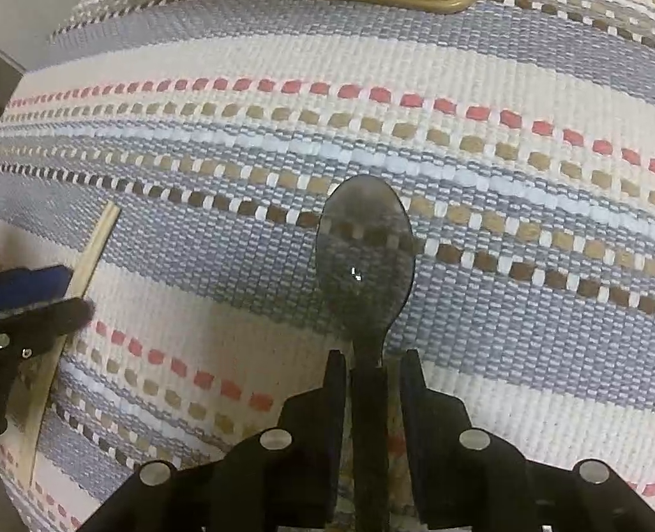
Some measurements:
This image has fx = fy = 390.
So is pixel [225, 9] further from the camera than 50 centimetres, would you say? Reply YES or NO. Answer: NO
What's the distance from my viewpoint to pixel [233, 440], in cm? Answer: 17.5 centimetres
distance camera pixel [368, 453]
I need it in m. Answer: 0.126 metres
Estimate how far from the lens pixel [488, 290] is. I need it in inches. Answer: 6.1 inches
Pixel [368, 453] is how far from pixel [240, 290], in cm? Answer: 9.6 centimetres
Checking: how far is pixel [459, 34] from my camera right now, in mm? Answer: 176 millimetres
